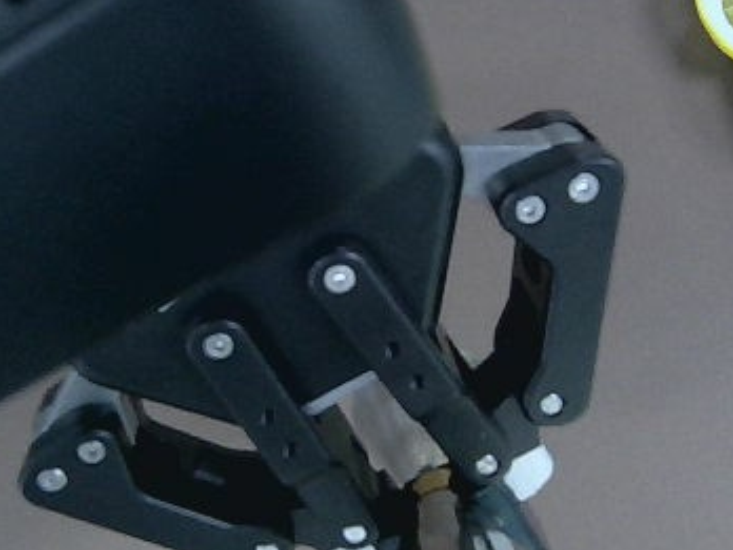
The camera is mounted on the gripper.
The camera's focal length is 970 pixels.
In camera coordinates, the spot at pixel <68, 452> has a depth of 17.5 cm.
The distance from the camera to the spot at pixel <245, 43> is 7.2 cm.
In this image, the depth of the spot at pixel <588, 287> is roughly 17.5 cm.
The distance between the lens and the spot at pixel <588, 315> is 17.7 cm.
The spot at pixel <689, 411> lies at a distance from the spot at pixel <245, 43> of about 31.4 cm.
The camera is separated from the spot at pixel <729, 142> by 36.4 cm.
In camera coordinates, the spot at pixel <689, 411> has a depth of 35.2 cm.
